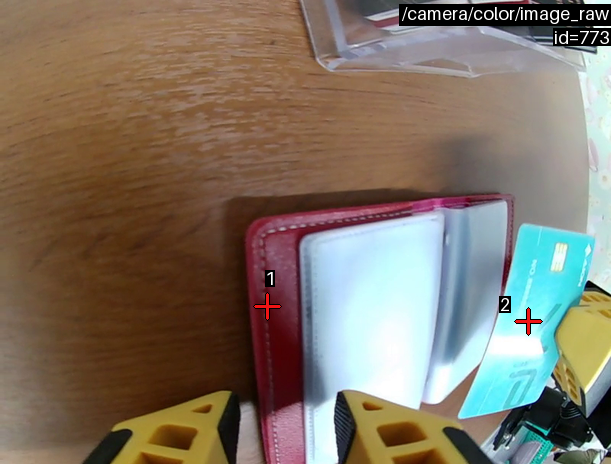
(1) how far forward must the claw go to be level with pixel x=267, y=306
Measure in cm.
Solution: 0.9 cm
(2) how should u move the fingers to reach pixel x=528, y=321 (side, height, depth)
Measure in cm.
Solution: 9.1 cm right, then 1.1 cm up, then 1.3 cm forward
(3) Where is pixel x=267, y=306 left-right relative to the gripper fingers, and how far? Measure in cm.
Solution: 0.9 cm left
